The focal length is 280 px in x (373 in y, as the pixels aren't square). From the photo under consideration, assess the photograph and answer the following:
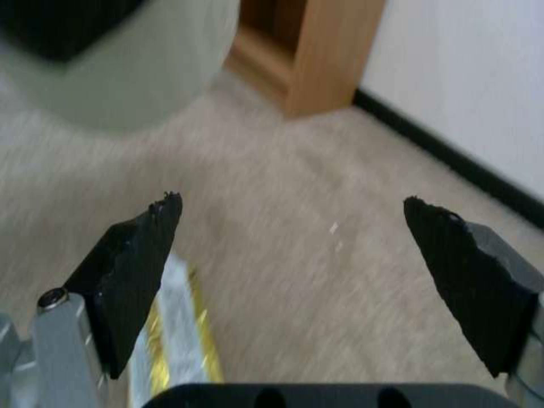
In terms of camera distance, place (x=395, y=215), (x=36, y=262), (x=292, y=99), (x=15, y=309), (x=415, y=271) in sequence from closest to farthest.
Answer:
(x=15, y=309)
(x=36, y=262)
(x=415, y=271)
(x=395, y=215)
(x=292, y=99)

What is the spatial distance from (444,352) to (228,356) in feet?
0.862

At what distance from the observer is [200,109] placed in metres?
0.575

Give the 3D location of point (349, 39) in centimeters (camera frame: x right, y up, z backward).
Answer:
(20.2, 31.8, -70.2)

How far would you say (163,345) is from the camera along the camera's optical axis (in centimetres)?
24.3

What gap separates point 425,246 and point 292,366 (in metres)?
0.198

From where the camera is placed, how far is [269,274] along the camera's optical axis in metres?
0.339

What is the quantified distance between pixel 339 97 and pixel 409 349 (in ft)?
1.914

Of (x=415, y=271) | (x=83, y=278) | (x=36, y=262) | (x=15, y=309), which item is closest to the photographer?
(x=83, y=278)

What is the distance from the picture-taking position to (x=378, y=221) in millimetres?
480

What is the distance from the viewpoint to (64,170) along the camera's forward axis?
1.186 feet

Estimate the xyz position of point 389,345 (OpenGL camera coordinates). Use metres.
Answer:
(0.137, -0.123, -0.318)

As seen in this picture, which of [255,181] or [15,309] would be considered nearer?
[15,309]

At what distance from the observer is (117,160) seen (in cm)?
40.1

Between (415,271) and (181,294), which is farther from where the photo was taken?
(415,271)

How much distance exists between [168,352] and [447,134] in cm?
76.3

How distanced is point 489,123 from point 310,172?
47.4 cm

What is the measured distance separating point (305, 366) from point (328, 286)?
9.6 cm

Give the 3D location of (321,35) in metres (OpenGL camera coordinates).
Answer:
(0.114, 0.287, -0.622)

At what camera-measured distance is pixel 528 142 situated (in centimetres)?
61.0

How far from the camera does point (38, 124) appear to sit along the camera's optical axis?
40.8 centimetres

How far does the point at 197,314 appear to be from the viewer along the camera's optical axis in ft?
0.894

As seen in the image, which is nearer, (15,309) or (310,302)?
(15,309)
